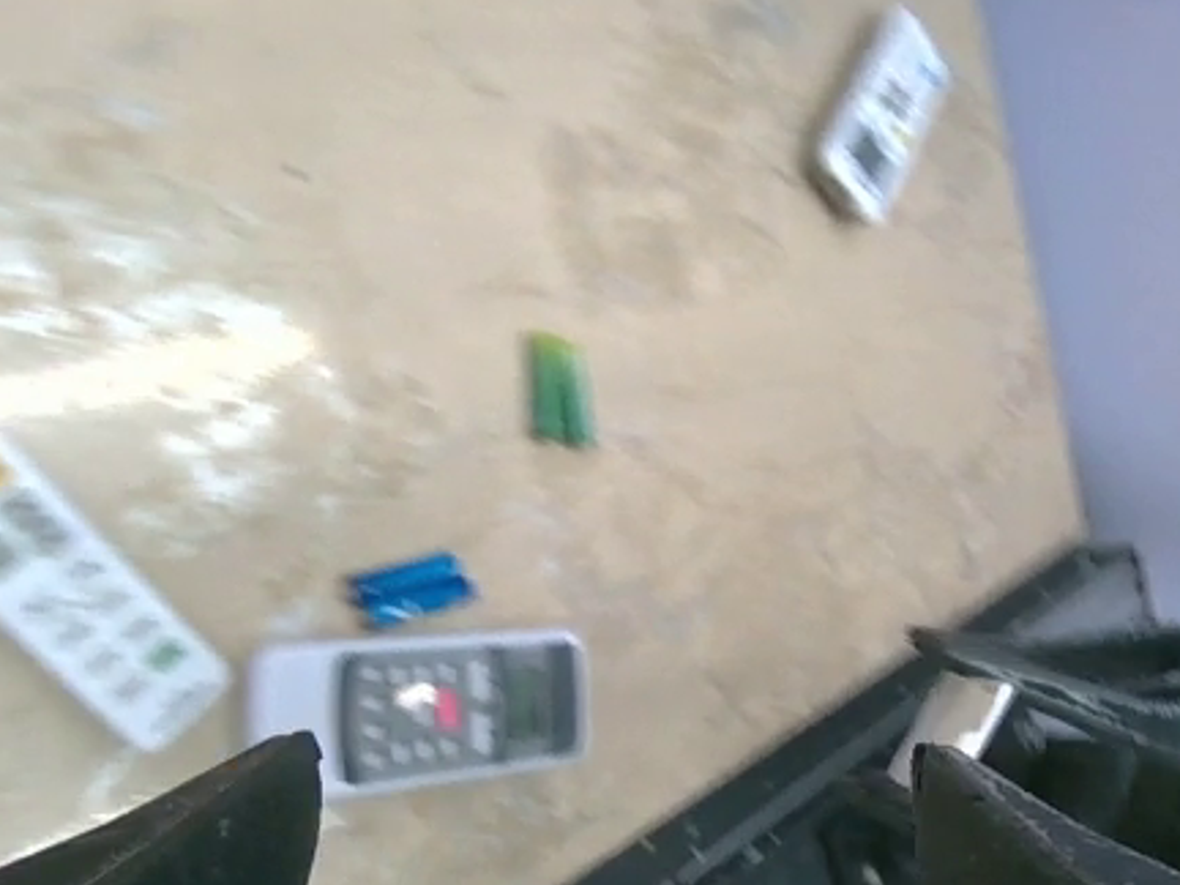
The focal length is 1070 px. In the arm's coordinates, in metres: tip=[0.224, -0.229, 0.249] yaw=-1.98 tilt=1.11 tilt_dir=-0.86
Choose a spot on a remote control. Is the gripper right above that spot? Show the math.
Remote control: at (408, 711)
Spot straight below the gripper: (138, 719)
Offset right in the picture ≈ 0.089 m
Offset up in the picture ≈ 0.001 m
Picture right, in the arm's axes = (cos(yaw), sin(yaw)) = (cos(-1.98), sin(-1.98)) = (-0.398, -0.917)
Picture up, in the arm's axes = (-sin(yaw), cos(yaw)) = (0.917, -0.398)
Move = offset right × picture right + offset up × picture up = 0.089 × (-0.398, -0.917) + 0.001 × (0.917, -0.398) = (-0.035, -0.082) m
Goal = tip + move = (0.224, -0.229) + (-0.035, -0.082) = (0.189, -0.311) m
Distance to move = √((-0.035)² + (-0.082)²) = 0.089 m
Lined up (within 0.02 m)? 0.089 ≥ 0.02, so no
